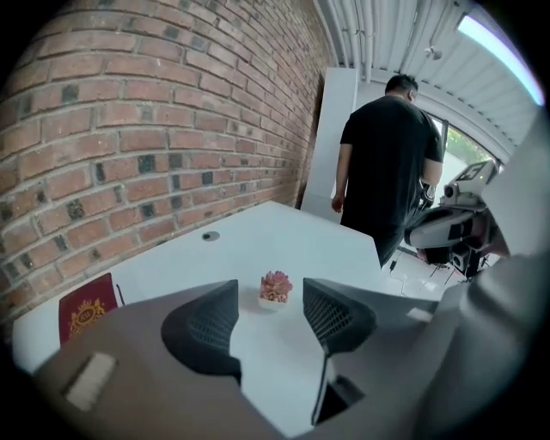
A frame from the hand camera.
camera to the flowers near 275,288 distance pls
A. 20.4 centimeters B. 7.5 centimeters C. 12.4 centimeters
A.
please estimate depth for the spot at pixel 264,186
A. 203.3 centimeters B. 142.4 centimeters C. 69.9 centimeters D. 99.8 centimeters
C.
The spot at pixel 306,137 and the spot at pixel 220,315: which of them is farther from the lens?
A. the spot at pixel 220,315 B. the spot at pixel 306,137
B.
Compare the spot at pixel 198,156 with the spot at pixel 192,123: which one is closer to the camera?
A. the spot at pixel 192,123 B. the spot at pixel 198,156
A.
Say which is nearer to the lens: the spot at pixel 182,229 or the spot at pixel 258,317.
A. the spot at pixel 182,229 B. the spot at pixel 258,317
B.
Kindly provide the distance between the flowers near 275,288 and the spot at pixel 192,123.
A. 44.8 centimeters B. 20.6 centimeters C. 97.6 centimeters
A.
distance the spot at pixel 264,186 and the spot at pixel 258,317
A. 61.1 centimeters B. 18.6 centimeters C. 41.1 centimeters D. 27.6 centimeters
A.
